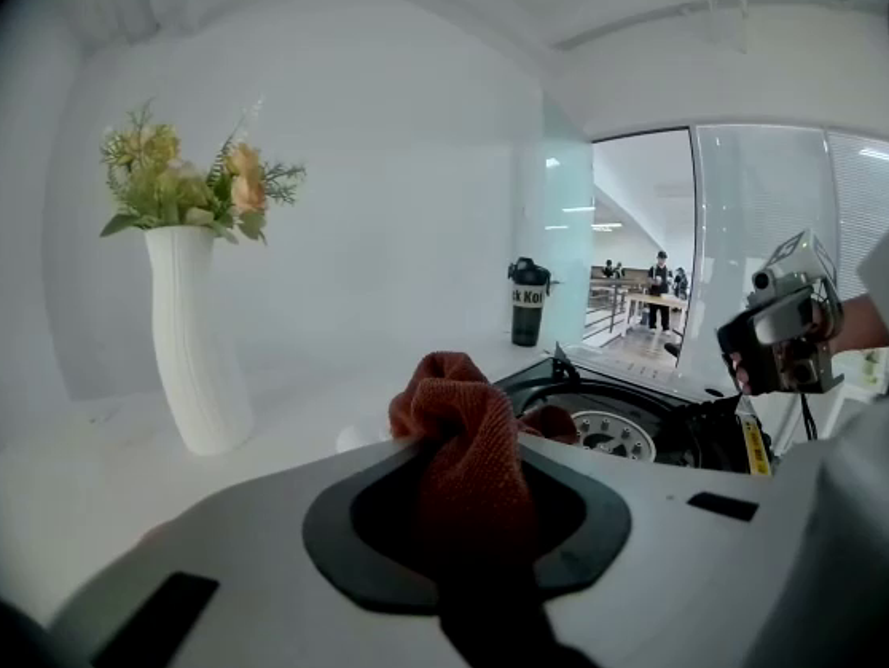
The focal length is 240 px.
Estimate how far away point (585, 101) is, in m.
1.508
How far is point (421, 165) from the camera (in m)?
0.888
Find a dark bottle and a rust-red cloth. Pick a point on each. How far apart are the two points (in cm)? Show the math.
Dark bottle: pixel (531, 282), depth ~ 54.1 cm
Rust-red cloth: pixel (478, 424), depth ~ 8.3 cm
Offset in the image plane ~ 19.3 cm
Depth offset = 54.1 - 8.3 = 45.8 cm
Total distance = sqrt(offset in the image plane**2 + depth offset**2) = sqrt(19.3**2 + 45.8**2) = 49.7 cm
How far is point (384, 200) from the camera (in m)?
0.826
